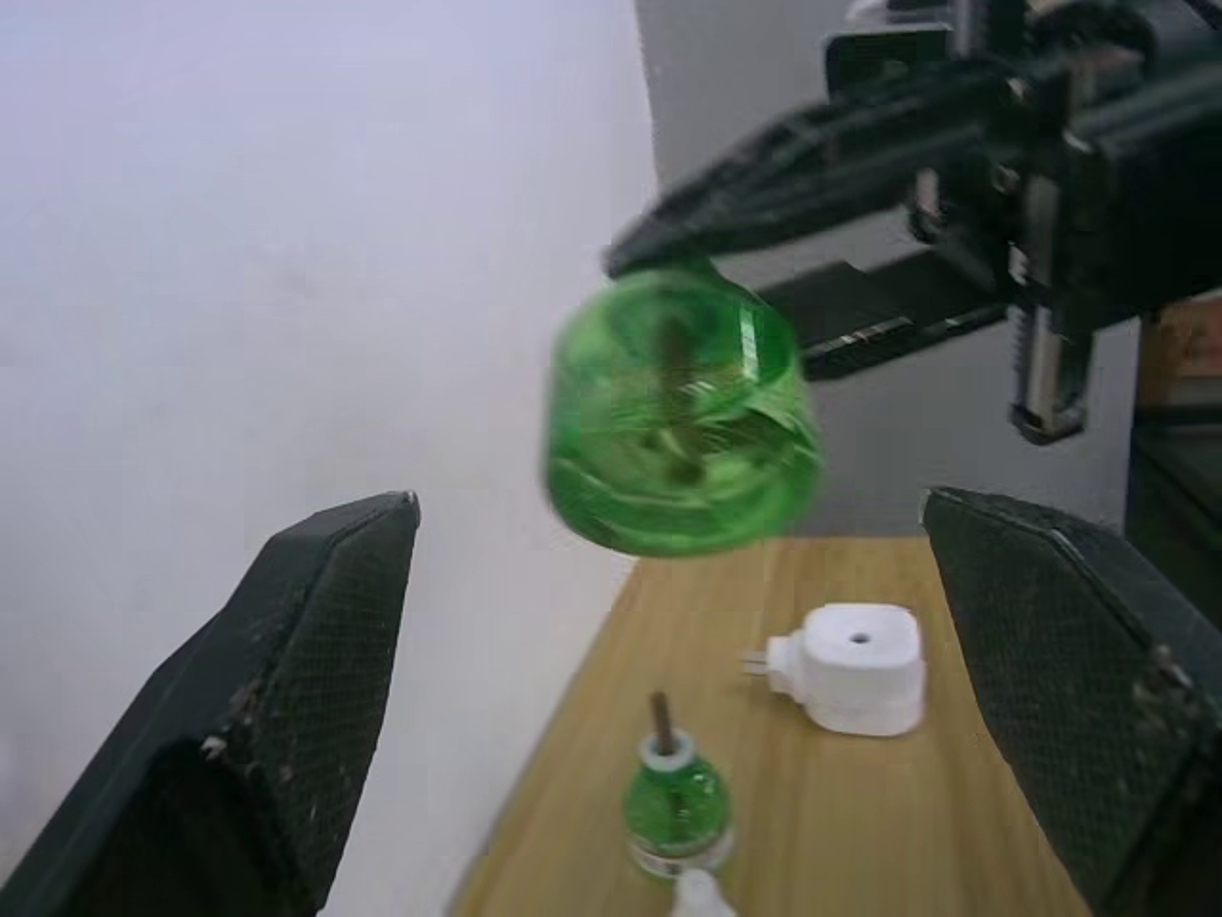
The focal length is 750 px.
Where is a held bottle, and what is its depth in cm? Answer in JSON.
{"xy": [678, 409], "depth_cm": 11.7}
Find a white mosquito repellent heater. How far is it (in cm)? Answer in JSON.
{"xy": [850, 669], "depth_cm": 35.3}
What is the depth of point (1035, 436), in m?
0.159
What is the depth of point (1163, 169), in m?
0.117
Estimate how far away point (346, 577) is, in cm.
7.7
